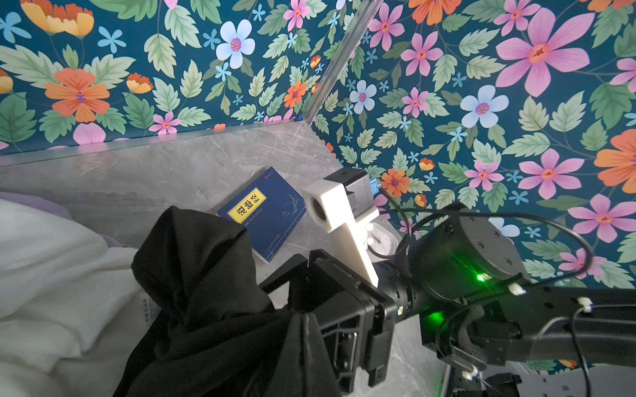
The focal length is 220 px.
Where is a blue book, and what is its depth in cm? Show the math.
Position in the image: (268, 205)
Opposite edges: (243, 189), (288, 235)
Apparent span = sqrt((288 - 243)^2 + (235 - 189)^2) = 64 px
True span ≈ 12.9 cm
Depth = focal length * true span / apparent span = 220 * 12.9 / 64 = 44.3 cm
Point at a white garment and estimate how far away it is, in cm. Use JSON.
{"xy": [69, 284], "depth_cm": 21.6}
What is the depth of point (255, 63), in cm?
50.3
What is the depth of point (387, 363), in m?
0.16
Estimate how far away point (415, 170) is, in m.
0.65
